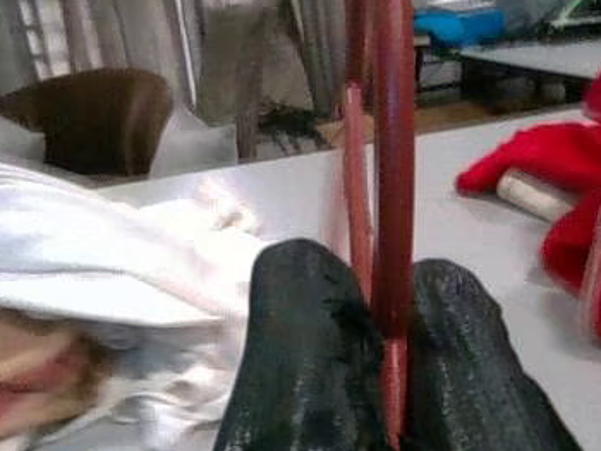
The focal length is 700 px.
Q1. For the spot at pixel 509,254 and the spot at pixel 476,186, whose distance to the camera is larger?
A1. spot at pixel 476,186

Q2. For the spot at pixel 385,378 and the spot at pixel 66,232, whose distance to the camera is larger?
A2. spot at pixel 66,232

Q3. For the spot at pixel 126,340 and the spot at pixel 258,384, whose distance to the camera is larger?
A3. spot at pixel 126,340

